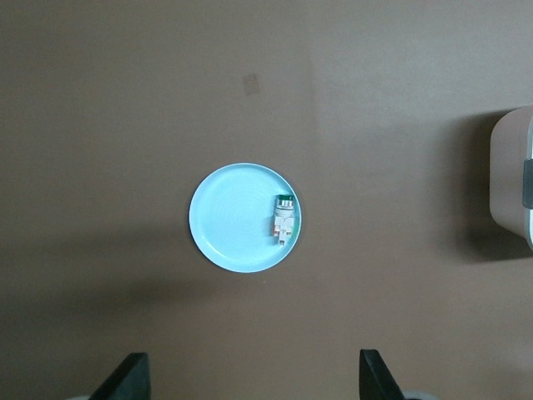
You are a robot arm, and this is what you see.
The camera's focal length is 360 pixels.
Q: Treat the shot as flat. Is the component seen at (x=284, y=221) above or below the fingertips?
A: above
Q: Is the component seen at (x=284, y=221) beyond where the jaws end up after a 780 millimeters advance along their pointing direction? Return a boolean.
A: false
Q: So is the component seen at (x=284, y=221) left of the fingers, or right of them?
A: right
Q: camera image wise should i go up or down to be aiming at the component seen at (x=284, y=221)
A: up
